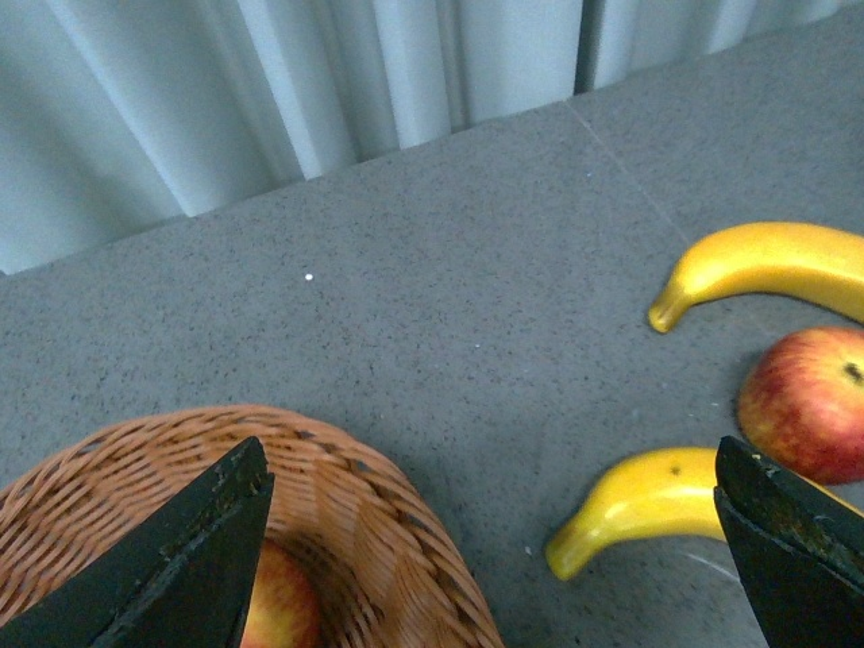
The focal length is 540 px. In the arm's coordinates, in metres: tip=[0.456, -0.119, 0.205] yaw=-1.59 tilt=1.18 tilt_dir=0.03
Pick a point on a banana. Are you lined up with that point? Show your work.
Banana: at (807, 262)
Going straight down, the gripper lands at: (493, 618)
Gap right in the picture ≈ 0.184 m
Gap up in the picture ≈ 0.165 m
Picture right, in the arm's axes = (cos(yaw), sin(yaw)) = (cos(-1.59), sin(-1.59)) = (-0.019, -1.000)
Picture up, in the arm's axes = (-sin(yaw), cos(yaw)) = (1.000, -0.019)
Move = gap right * picture right + gap up * picture up = 0.184 * (-0.019, -1.000) + 0.165 * (1.000, -0.019) = (0.162, -0.187) m
Goal = tip + move = (0.456, -0.119) + (0.162, -0.187) = (0.618, -0.306) m
Length of the move = sqrt(0.162^2 + (-0.187)^2) = 0.247 m
Lined up (within 0.02 m)? 0.247 >= 0.02, so no
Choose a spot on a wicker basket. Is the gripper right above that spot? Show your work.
Wicker basket: at (385, 567)
Going straight down, the gripper lands at: (493, 618)
Gap right in the picture ≈ -0.042 m
Gap up in the picture ≈ 0.012 m
Picture right, in the arm's axes = (cos(yaw), sin(yaw)) = (cos(-1.59), sin(-1.59)) = (-0.019, -1.000)
Picture up, in the arm's axes = (-sin(yaw), cos(yaw)) = (1.000, -0.019)
Move = gap right * picture right + gap up * picture up = -0.042 * (-0.019, -1.000) + 0.012 * (1.000, -0.019) = (0.013, 0.042) m
Goal = tip + move = (0.456, -0.119) + (0.013, 0.042) = (0.469, -0.077) m
Length of the move = sqrt(0.013^2 + 0.042^2) = 0.044 m
Lined up (within 0.02 m)? 0.044 >= 0.02, so no
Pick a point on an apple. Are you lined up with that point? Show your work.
Apple: at (802, 392)
Going straight down, the gripper lands at: (493, 618)
Gap right in the picture ≈ 0.136 m
Gap up in the picture ≈ 0.074 m
Picture right, in the arm's axes = (cos(yaw), sin(yaw)) = (cos(-1.59), sin(-1.59)) = (-0.019, -1.000)
Picture up, in the arm's axes = (-sin(yaw), cos(yaw)) = (1.000, -0.019)
Move = gap right * picture right + gap up * picture up = 0.136 * (-0.019, -1.000) + 0.074 * (1.000, -0.019) = (0.071, -0.137) m
Goal = tip + move = (0.456, -0.119) + (0.071, -0.137) = (0.527, -0.256) m
Length of the move = sqrt(0.071^2 + (-0.137)^2) = 0.154 m
Lined up (within 0.02 m)? 0.154 >= 0.02, so no
